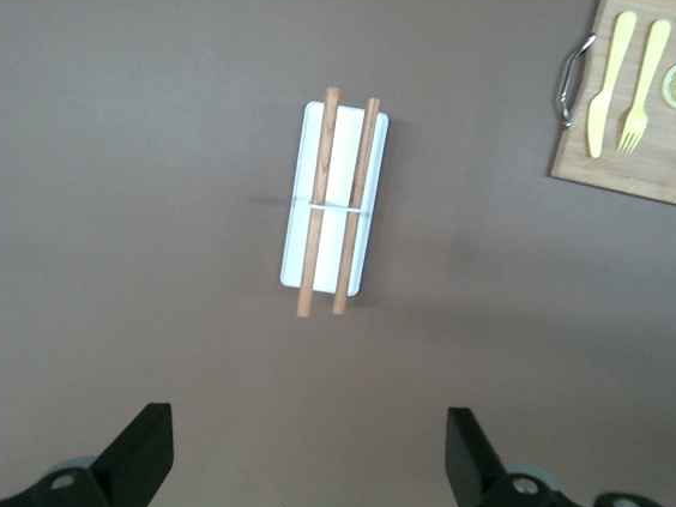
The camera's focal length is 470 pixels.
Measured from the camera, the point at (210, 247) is 627 mm away.
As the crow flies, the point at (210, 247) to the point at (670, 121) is 619 mm.
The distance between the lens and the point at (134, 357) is 653 mm.
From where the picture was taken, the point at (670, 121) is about 588 mm away.
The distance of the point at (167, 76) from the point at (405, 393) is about 535 mm.
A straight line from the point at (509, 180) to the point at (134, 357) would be 571 mm long.
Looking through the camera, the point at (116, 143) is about 604 mm away.
